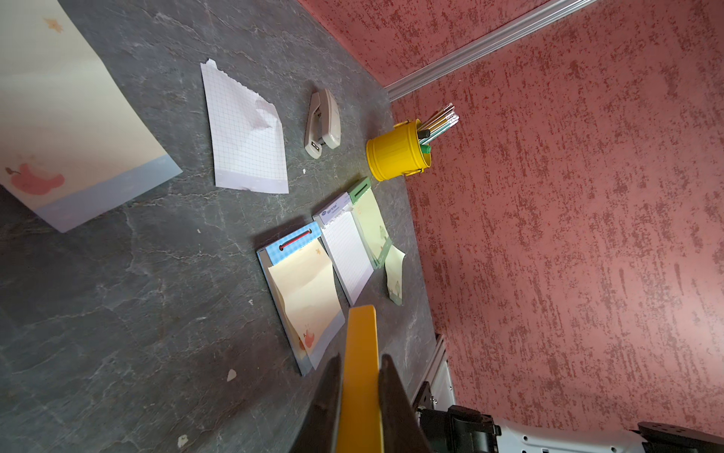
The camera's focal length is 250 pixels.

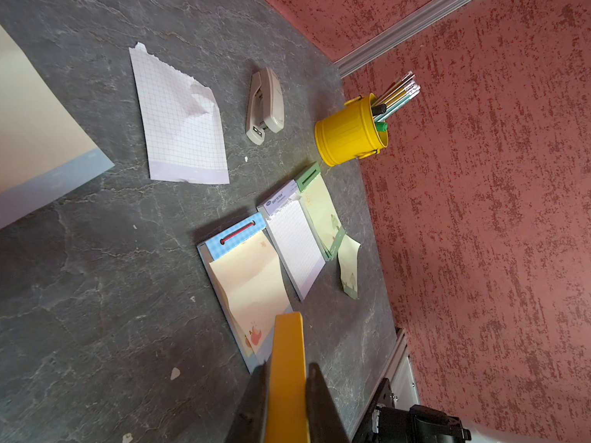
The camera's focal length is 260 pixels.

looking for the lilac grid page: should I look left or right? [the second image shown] left
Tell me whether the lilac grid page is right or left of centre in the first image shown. left
